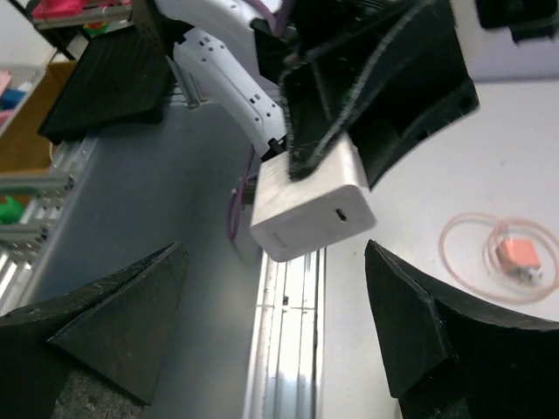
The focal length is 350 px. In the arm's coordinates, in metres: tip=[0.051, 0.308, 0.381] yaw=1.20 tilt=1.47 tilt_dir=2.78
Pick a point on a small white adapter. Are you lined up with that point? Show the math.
Small white adapter: at (306, 216)
Going straight down, the gripper lands at: (323, 378)
Offset right in the picture ≈ 0.015 m, ignoring height (the point only appears left of the landing spot because of the viewpoint)
Offset up in the picture ≈ 0.014 m
Picture right, in the arm's axes = (cos(yaw), sin(yaw)) = (cos(1.20), sin(1.20)) = (0.362, 0.932)
Picture up, in the arm's axes = (-sin(yaw), cos(yaw)) = (-0.932, 0.362)
Move = offset right * picture right + offset up * picture up = 0.015 * (0.362, 0.932) + 0.014 * (-0.932, 0.362) = (-0.008, 0.019) m
New position = tip + move = (0.051, 0.308) + (-0.008, 0.019) = (0.043, 0.327) m
Distance to move = sqrt((-0.008)^2 + 0.019^2) = 0.021 m
Lined up (within 0.02 m)? 0.021 >= 0.02, so no
